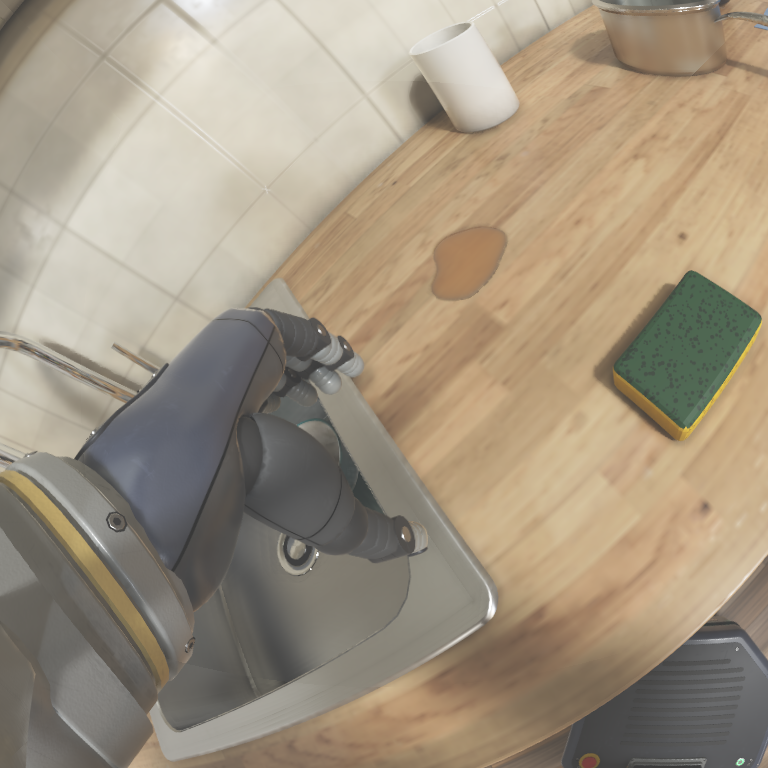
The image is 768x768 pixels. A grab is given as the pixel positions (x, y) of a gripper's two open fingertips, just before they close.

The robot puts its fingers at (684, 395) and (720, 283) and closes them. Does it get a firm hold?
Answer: No

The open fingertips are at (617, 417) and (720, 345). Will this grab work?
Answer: No

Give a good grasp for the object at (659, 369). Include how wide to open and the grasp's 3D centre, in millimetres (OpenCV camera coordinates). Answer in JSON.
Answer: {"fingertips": [[640, 323], [737, 399]], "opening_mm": 84, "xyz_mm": [190, -16, 188]}

